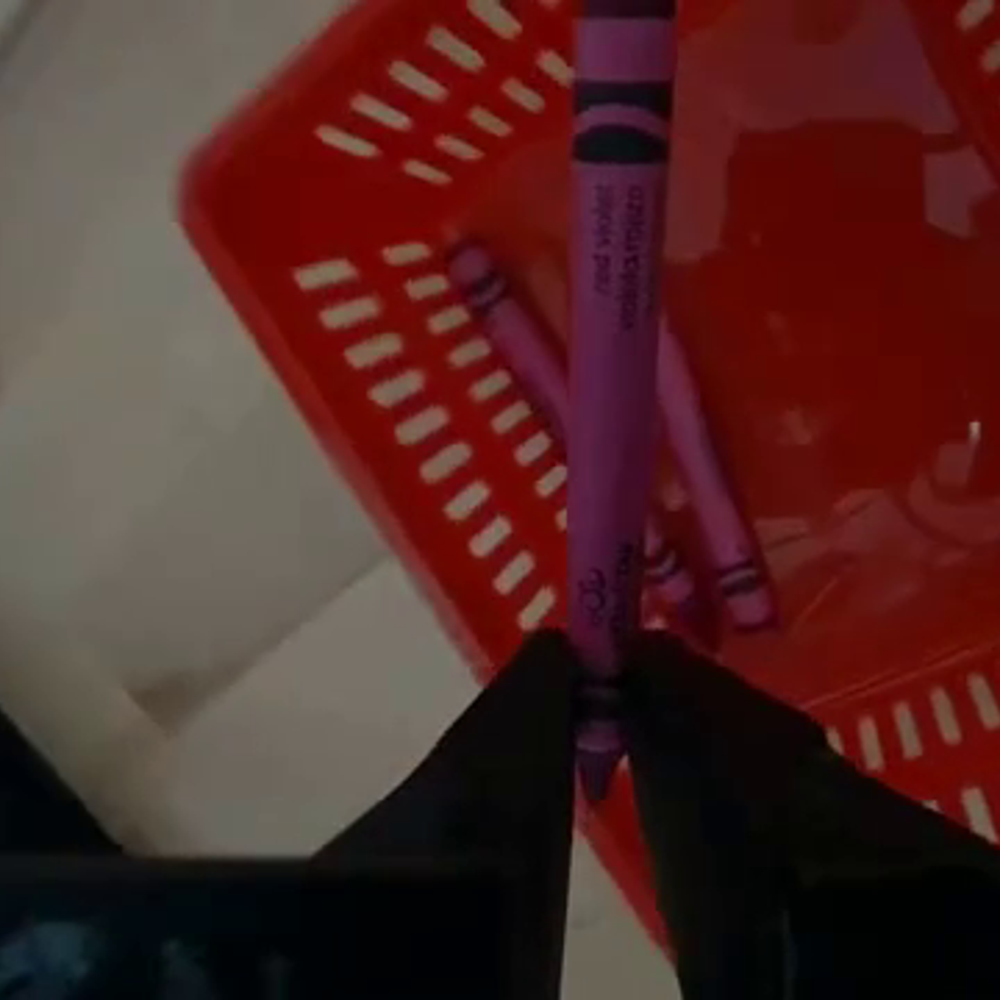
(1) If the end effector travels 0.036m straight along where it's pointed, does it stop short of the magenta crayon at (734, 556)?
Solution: yep
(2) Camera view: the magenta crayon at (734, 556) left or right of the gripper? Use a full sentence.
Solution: In this image, the magenta crayon at (734, 556) sits on the gripper's right.
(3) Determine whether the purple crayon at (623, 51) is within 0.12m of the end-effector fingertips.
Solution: yep
